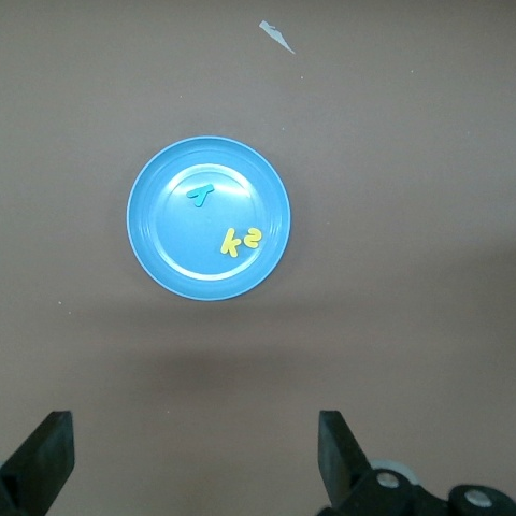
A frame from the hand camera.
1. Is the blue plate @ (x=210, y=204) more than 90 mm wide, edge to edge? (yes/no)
Yes
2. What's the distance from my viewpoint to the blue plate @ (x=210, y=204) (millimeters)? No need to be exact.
520 mm
